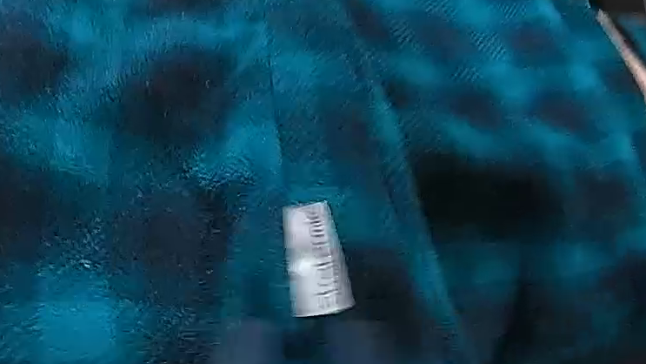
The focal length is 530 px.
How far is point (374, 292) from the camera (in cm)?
15.2
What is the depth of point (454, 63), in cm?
24.5
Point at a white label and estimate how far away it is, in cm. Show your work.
Location: (313, 292)
Opposite edges: (287, 263), (341, 255)
Size in pixels = √((341 − 287)² + (263 − 255)²) = 55 px
Real size ≈ 1.6 cm
Depth = focal length × real size ÷ size in pixels = 530 × 1.6 ÷ 55 = 15.4 cm
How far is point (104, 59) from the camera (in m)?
0.157
